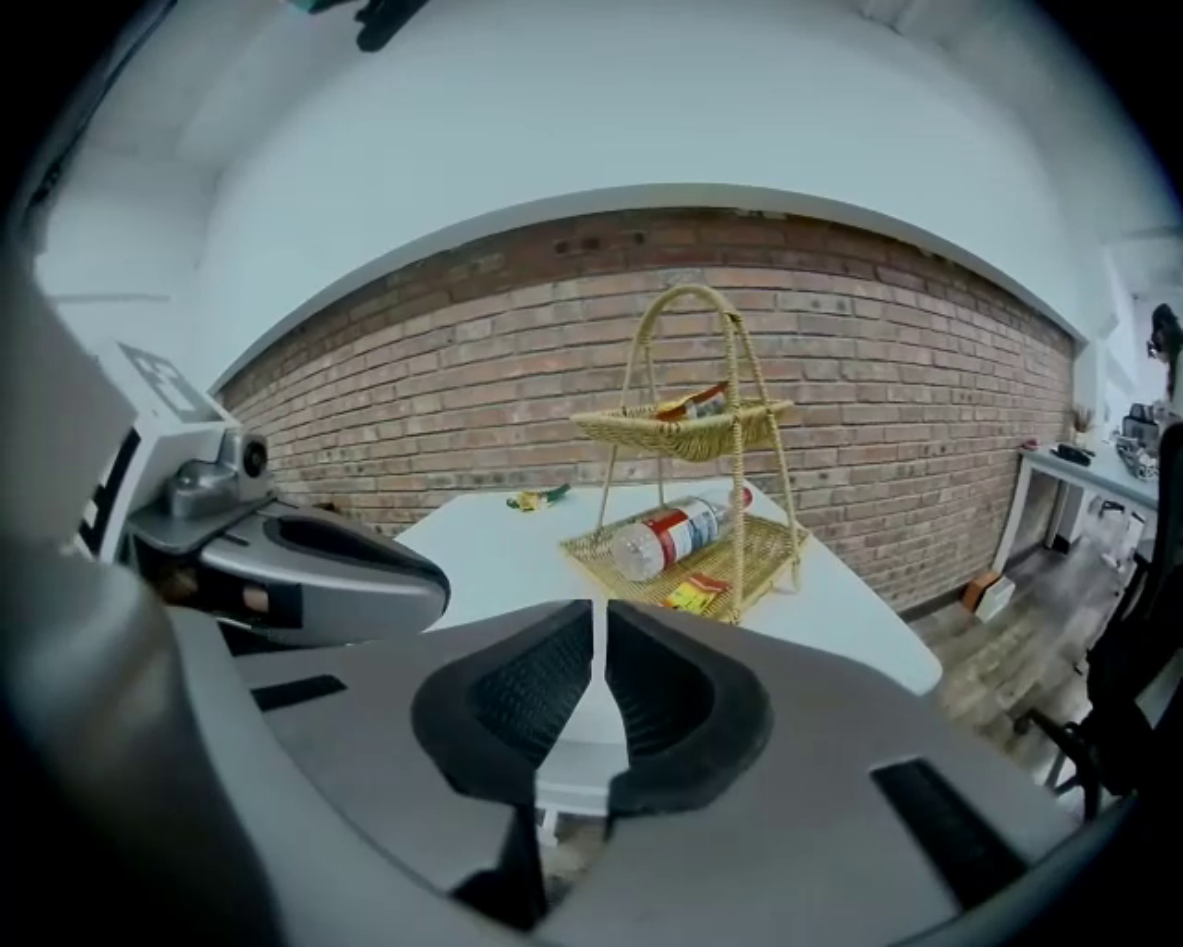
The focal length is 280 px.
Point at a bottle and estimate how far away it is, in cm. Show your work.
Pixel: (647, 548)
Edge pixels: (663, 512), (685, 555)
Size in the image = √((685 − 663)² + (555 − 512)²) = 48 px
Actual size ≈ 5.7 cm
Distance from the camera = focal length × actual size / size in the image = 280 × 5.7 / 48 = 33.2 cm
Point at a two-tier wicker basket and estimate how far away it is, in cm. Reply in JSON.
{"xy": [762, 548], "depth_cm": 33.6}
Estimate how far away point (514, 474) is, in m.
0.759
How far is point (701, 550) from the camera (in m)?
0.363
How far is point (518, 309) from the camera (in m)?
0.642
